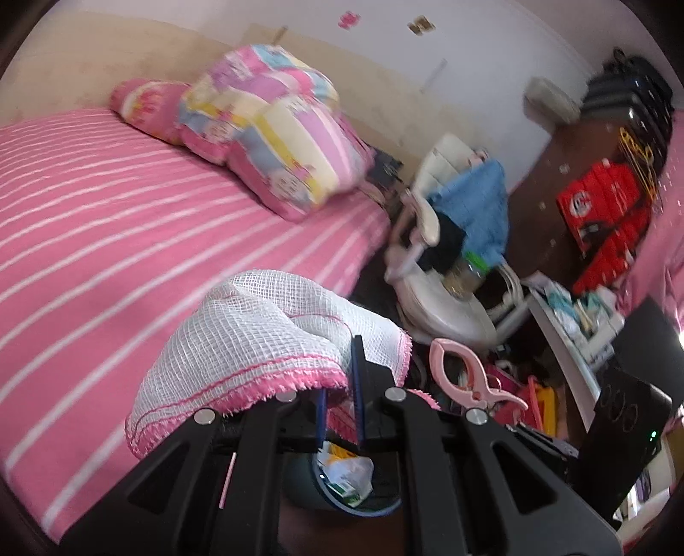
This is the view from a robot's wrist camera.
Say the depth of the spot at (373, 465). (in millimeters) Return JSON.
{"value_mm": 604}

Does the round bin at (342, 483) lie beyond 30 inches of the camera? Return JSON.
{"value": false}

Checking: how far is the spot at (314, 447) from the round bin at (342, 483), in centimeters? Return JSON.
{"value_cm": 64.7}

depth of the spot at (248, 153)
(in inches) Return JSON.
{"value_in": 25.4}

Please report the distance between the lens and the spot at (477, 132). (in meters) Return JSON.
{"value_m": 1.404}

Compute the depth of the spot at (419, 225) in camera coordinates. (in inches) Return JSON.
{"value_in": 32.1}

